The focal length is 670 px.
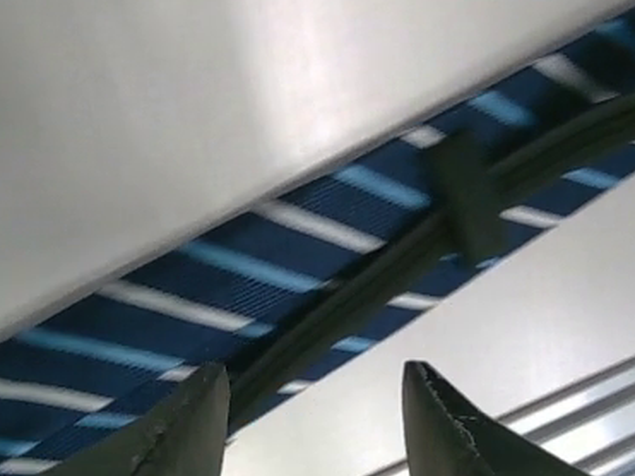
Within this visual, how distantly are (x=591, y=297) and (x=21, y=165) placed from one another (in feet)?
0.67

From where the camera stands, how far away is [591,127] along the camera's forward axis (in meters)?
0.22

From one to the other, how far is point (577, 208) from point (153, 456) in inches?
7.55

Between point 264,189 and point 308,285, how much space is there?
34 millimetres

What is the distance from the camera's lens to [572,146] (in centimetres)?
21.9

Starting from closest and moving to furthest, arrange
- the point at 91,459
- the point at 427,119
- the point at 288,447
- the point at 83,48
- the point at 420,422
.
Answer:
1. the point at 91,459
2. the point at 420,422
3. the point at 83,48
4. the point at 427,119
5. the point at 288,447

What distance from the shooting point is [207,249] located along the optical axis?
0.19m

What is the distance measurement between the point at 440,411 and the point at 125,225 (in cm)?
10.7

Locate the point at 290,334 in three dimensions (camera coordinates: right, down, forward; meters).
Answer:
(-0.009, 0.030, 0.210)

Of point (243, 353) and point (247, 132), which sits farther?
point (243, 353)

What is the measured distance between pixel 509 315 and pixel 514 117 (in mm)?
74

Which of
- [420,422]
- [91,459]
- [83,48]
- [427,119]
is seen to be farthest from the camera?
[427,119]

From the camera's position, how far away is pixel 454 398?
11.8 cm

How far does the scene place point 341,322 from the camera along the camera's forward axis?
0.21 m

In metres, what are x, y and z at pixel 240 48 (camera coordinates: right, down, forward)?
(-0.020, -0.049, 0.177)

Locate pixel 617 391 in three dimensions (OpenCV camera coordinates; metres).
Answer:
(0.128, 0.065, 0.282)

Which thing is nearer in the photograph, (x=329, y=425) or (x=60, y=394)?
(x=60, y=394)

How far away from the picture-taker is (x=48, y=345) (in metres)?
0.18

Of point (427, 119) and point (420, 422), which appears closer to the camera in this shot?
point (420, 422)

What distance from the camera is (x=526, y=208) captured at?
0.23 metres

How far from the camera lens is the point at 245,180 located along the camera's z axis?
0.19m

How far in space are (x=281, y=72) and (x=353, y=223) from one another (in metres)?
0.05

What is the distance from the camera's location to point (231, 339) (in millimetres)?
203
